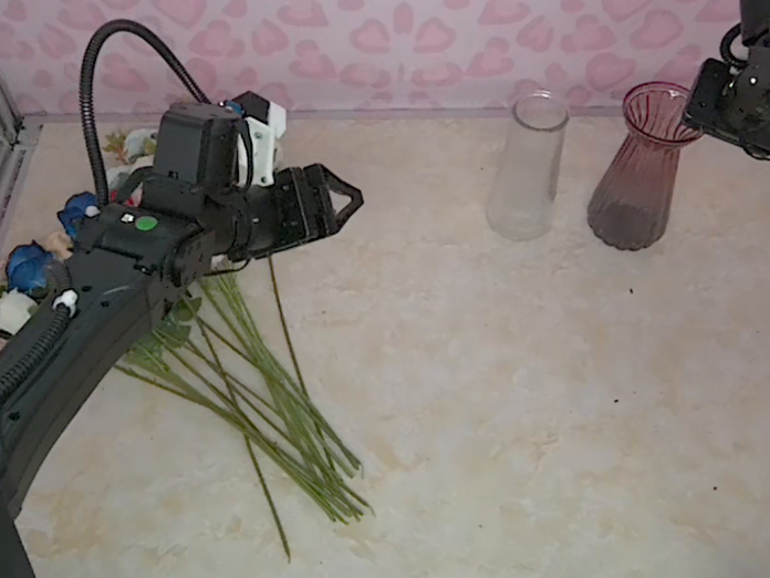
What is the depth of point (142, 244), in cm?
58.1
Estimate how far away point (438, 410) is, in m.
0.94
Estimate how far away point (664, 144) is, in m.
0.93
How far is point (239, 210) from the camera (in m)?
0.69
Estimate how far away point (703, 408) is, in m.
0.94
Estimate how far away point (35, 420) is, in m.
0.48
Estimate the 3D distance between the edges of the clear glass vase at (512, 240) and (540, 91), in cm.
22.1
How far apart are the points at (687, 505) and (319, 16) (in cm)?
74.7
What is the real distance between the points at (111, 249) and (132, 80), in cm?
69.2
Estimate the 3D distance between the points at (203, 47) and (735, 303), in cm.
78.6
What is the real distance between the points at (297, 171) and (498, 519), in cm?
43.6
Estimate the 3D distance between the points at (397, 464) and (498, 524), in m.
0.12
